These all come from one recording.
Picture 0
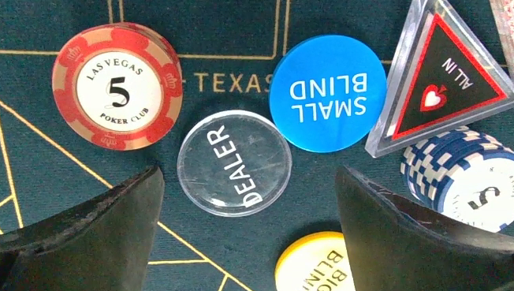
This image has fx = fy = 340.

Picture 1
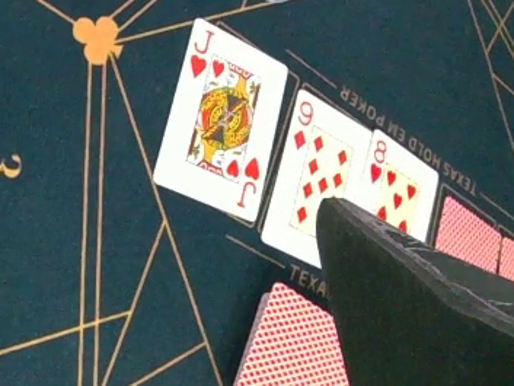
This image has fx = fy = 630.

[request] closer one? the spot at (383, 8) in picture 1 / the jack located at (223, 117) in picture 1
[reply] jack located at (223, 117) in picture 1
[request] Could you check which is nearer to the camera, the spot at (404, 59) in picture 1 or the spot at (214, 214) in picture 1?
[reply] spot at (214, 214) in picture 1
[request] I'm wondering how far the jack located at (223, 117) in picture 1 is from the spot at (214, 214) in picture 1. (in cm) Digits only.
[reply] 4.9
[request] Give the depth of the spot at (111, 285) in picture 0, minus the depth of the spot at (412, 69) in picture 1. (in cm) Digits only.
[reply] -31.5
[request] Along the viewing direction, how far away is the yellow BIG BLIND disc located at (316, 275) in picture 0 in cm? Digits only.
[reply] 17.8
